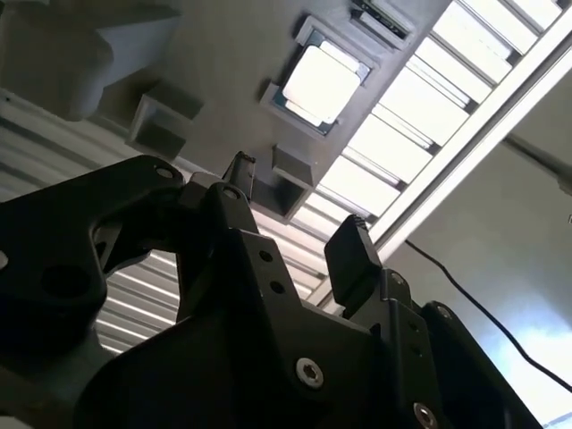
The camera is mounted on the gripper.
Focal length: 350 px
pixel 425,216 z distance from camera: 31.5 cm
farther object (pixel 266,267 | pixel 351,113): pixel 351,113
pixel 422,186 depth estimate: 30.1 cm
